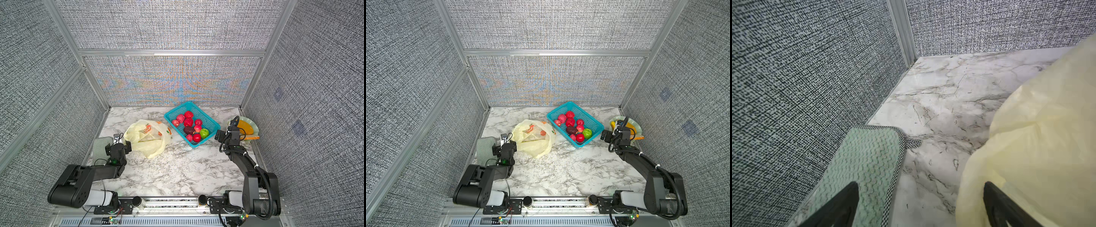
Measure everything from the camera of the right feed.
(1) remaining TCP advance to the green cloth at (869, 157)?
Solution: 9.1 centimeters
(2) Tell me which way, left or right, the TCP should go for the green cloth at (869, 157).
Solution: Left
